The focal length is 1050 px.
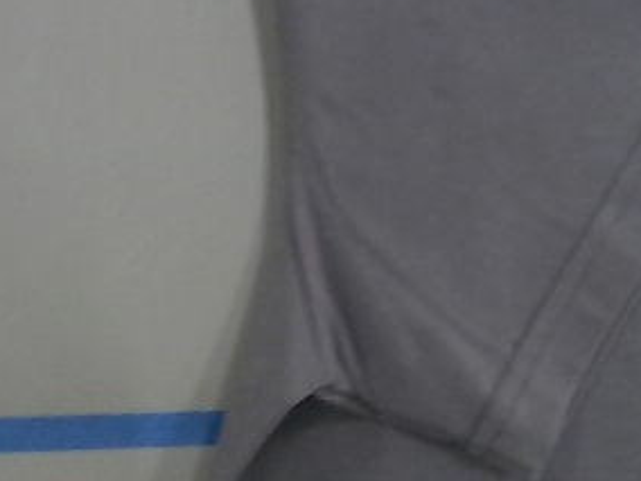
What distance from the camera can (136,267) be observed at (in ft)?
1.028

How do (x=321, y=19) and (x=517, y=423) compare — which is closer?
(x=517, y=423)

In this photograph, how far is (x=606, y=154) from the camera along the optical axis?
34.5 centimetres

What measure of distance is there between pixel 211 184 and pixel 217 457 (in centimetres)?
8.3

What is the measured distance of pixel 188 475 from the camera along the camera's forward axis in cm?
29.8

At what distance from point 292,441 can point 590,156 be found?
135mm

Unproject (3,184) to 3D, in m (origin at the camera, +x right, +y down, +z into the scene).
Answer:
(-0.094, -0.017, 0.315)

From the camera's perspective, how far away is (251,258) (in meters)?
0.319

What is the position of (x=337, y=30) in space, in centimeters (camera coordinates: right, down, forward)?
(0.6, -6.9, 34.6)

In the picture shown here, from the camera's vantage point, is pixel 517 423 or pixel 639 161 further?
pixel 639 161

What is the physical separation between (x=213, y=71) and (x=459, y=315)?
0.358ft

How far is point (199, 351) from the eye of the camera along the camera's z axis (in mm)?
309

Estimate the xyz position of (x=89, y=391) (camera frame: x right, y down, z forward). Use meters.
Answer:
(-0.066, 0.043, 0.301)

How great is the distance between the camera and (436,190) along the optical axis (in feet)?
1.096

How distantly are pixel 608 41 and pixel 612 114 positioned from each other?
0.027 meters

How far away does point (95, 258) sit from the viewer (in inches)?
12.29

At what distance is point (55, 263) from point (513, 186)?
14.5cm

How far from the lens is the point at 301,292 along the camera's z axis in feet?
1.045

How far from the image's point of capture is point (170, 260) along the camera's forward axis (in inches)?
12.42

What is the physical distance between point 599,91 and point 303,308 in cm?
12.6
